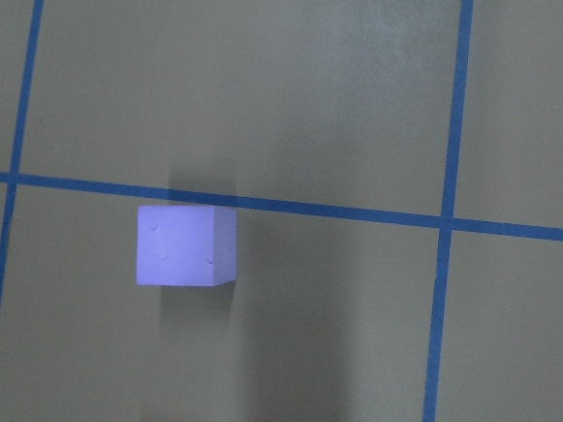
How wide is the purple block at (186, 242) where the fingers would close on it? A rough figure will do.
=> Approx. 8 cm
